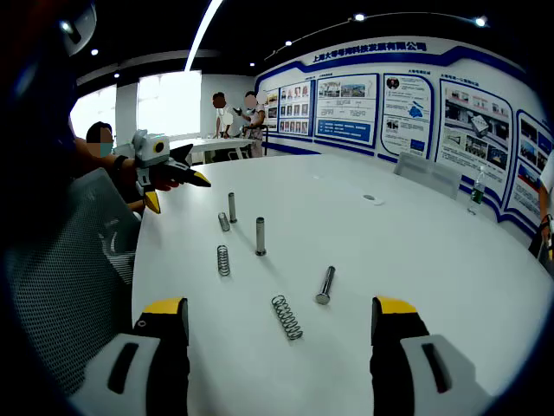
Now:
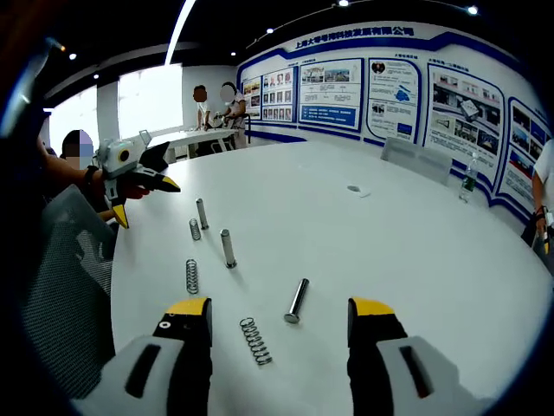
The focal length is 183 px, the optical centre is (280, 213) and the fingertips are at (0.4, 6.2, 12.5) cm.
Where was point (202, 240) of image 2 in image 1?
[232, 231]
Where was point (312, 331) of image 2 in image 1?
[339, 312]
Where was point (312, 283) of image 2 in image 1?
[337, 271]
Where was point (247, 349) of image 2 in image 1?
[278, 325]
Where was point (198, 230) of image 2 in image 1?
[227, 223]
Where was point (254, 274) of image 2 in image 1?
[283, 261]
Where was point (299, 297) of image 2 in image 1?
[328, 281]
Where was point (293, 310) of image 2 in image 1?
[323, 291]
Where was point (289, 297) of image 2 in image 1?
[318, 281]
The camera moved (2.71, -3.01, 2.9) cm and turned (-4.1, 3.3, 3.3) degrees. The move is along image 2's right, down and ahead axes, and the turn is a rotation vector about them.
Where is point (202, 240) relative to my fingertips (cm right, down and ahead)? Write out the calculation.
Same point in image 1: (232, 231)
Lens distortion: too large to triangulate
Estimated depth ≈ 28.5 cm
Right of the camera ≈ -13.0 cm
Down from the camera ≈ 4.5 cm
Offset = (right, down, depth) - fingertips = (-13.0, 4.5, 28.5) - (0.4, 6.2, 12.5) = (-13.4, -1.7, 16.0) cm
Is that point where the fingertips would close? no
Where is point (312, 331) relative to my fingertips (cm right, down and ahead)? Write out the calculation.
Same point in image 1: (339, 312)
Lens distortion: too large to triangulate
Estimated depth ≈ 16.0 cm
Right of the camera ≈ 3.4 cm
Down from the camera ≈ 12.3 cm
Offset = (right, down, depth) - fingertips = (3.4, 12.3, 16.0) - (0.4, 6.2, 12.5) = (3.0, 6.1, 3.5) cm
Is that point where the fingertips would close? no
